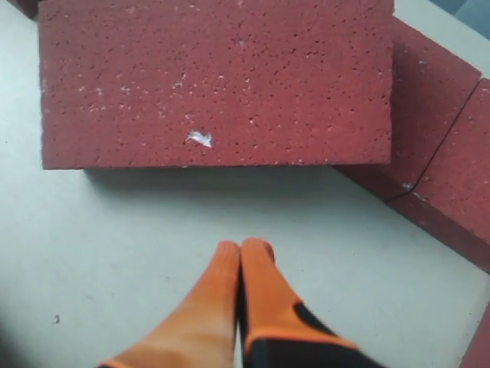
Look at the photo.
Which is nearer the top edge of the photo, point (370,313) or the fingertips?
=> the fingertips
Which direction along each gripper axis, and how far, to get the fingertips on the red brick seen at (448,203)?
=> right: 14.8 cm, then down: 4.7 cm, then forward: 14.2 cm
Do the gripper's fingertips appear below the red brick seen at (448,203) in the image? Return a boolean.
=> true
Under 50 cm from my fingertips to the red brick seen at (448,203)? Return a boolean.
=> true
